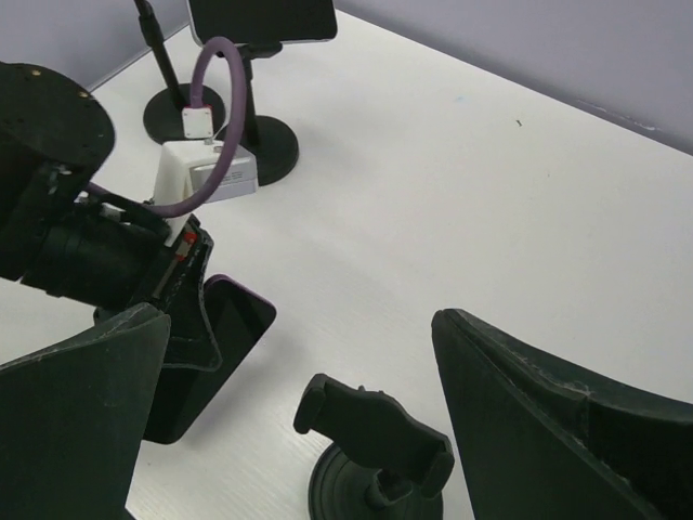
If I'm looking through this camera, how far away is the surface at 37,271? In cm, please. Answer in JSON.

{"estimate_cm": 24.1}

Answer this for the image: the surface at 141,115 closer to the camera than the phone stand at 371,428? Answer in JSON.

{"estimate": false}

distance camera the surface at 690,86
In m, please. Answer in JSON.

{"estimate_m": 0.573}

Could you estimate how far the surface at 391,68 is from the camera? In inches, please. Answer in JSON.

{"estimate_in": 27.1}

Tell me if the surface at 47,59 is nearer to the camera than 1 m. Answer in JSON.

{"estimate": true}

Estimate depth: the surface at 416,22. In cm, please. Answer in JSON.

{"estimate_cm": 71.8}

